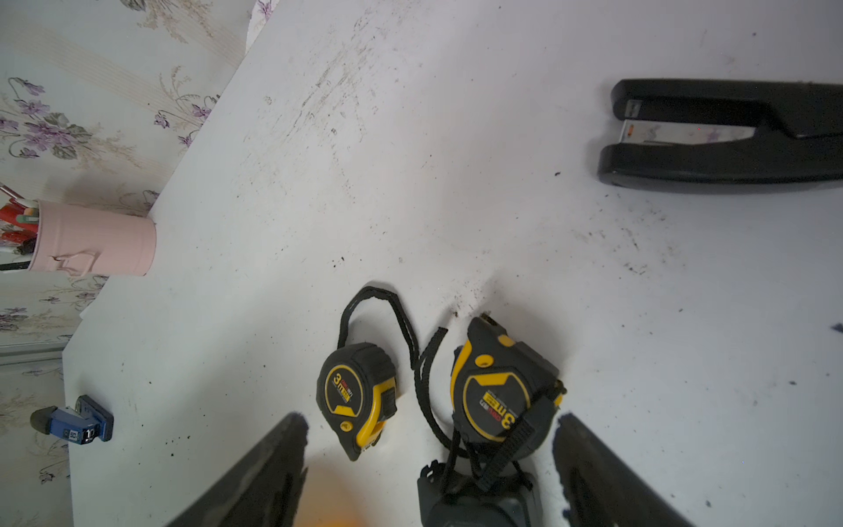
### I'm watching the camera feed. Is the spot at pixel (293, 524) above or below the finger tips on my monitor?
below

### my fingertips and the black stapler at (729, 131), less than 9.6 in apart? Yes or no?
yes

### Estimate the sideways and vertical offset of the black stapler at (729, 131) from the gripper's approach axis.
5.6 in right and 3.0 in up

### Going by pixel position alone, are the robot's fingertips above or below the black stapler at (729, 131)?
below

